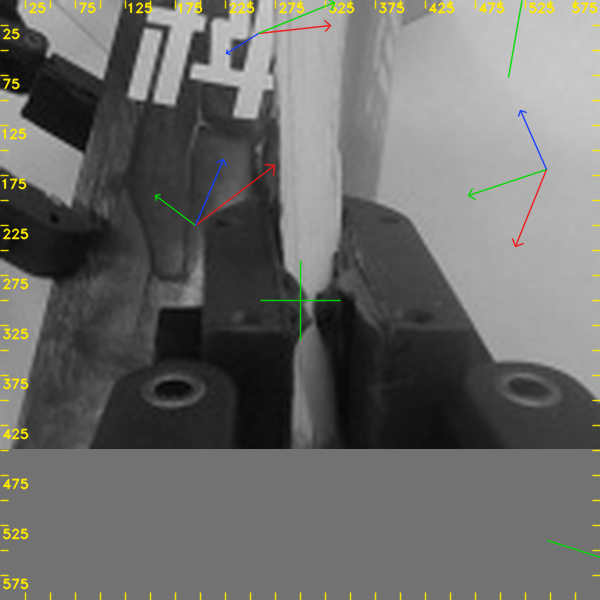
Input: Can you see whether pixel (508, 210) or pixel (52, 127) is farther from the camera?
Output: pixel (508, 210)
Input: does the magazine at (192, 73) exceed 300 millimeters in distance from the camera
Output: no
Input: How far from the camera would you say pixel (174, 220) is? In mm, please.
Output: 199
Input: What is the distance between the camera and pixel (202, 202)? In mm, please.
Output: 201
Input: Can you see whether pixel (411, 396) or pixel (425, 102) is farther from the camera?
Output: pixel (425, 102)
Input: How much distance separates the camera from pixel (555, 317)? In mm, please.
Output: 278
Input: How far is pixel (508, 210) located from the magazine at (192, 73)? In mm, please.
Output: 149
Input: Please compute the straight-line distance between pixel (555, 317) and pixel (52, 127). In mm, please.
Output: 181
